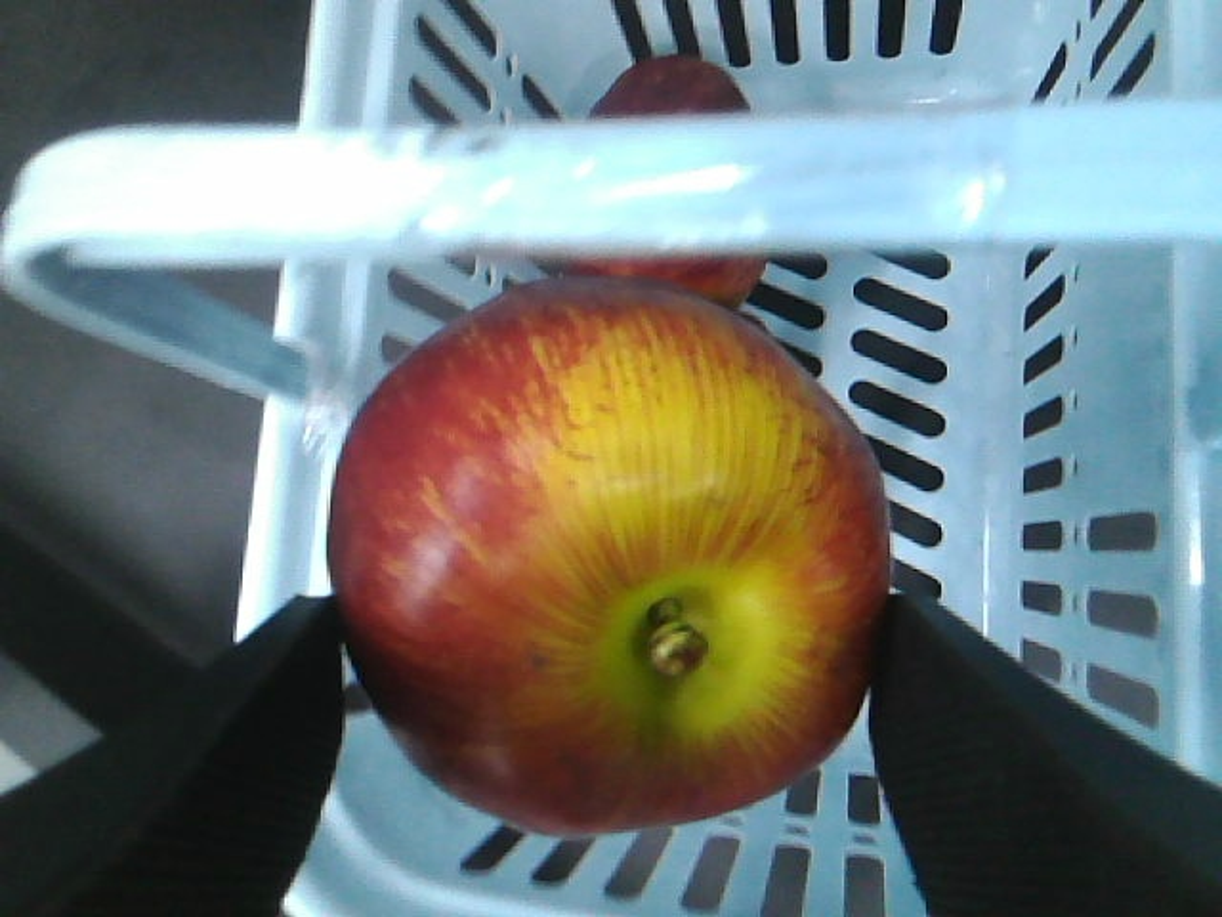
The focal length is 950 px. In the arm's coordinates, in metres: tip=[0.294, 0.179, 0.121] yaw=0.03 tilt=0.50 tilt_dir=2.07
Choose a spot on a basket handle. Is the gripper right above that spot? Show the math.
Basket handle: pixel (573, 184)
Where the gripper would land: (607, 669)
Offset right in the picture ≈ -0.001 m
Offset up in the picture ≈ 0.057 m
Picture right, in the arm's axes = (cos(yaw), sin(yaw)) = (cos(0.03), sin(0.03)) = (1.000, 0.030)
Picture up, in the arm's axes = (-sin(yaw), cos(yaw)) = (-0.030, 1.000)
Move = offset right × picture right + offset up × picture up = -0.001 × (1.000, 0.030) + 0.057 × (-0.030, 1.000) = (-0.003, 0.057) m
Goal = tip + move = (0.294, 0.179) + (-0.003, 0.057) = (0.291, 0.236) m
Distance to move = √((-0.003)² + 0.057²) = 0.057 m
Lined up (within 0.02 m)? 0.057 ≥ 0.02, so no
